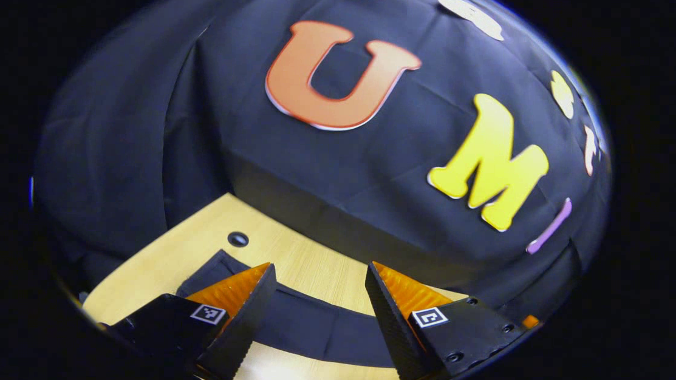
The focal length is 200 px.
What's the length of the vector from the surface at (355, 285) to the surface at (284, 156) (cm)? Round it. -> I'd say 44cm.
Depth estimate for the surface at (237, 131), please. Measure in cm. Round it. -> 43cm, roughly.
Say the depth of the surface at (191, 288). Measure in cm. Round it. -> The depth is 25cm.
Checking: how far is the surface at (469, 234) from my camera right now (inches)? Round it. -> It's roughly 18in from the lens.
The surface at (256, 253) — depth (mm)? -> I'd estimate 432mm.
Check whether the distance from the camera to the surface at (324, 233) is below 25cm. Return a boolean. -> false
